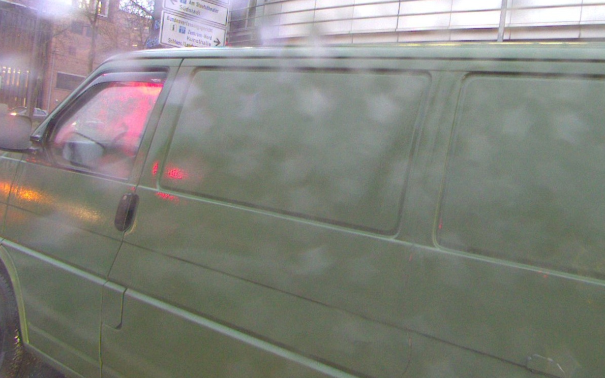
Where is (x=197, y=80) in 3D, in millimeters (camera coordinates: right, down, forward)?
(-443, -451, 2190)

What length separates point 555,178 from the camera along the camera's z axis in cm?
115

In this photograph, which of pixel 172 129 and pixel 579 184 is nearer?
pixel 579 184

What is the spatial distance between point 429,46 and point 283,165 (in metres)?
0.61

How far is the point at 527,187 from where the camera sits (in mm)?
1306

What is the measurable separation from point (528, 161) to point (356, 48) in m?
0.80

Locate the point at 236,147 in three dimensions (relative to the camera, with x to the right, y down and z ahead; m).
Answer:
(-0.24, -0.15, 1.93)

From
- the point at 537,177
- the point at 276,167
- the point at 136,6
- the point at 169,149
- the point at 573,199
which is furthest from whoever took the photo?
the point at 136,6

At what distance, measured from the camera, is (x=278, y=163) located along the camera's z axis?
1.65 metres

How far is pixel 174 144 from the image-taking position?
2162mm

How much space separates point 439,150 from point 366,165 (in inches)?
9.2

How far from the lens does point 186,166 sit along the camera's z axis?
6.82 feet

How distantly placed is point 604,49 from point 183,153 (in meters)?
1.57

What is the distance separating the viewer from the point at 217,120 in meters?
2.04

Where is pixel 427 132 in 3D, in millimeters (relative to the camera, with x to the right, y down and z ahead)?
(399, -174, 1562)

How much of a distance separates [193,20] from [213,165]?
15.3m

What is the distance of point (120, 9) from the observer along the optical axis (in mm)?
15339

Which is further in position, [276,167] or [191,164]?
[191,164]

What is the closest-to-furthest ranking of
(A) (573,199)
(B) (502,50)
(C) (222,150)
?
1. (A) (573,199)
2. (B) (502,50)
3. (C) (222,150)

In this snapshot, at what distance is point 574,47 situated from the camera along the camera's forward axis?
1338 mm

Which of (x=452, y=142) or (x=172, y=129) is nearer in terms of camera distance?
(x=452, y=142)

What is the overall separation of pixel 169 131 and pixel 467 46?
1.26m

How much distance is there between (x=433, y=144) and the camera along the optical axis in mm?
1351
